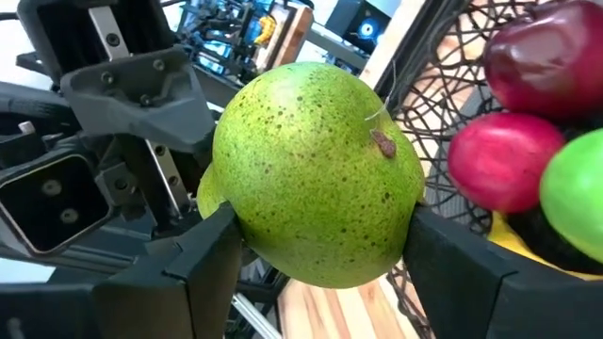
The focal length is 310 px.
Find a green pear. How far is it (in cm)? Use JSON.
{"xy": [316, 169], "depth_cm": 8.6}
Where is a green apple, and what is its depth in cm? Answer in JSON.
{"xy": [575, 188], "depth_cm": 17.1}
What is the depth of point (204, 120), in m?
0.115
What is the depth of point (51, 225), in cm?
16.0
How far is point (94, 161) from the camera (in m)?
0.166
